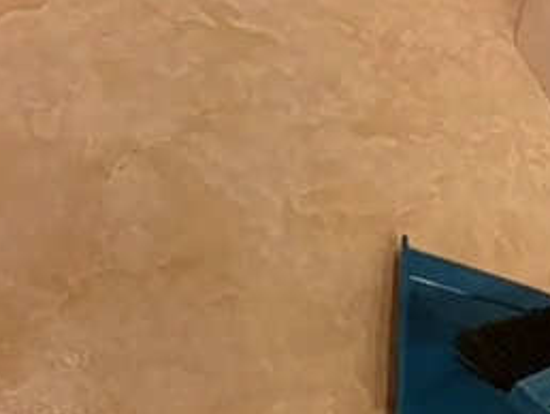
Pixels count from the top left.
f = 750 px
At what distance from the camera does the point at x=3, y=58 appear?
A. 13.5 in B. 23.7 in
A
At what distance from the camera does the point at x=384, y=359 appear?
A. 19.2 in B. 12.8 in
B
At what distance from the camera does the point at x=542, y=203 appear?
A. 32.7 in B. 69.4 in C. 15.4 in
C
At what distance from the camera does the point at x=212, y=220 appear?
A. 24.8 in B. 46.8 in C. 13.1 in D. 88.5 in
C
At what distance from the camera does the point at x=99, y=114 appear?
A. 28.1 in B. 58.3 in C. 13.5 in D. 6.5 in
C
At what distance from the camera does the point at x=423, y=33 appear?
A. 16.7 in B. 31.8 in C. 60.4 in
A
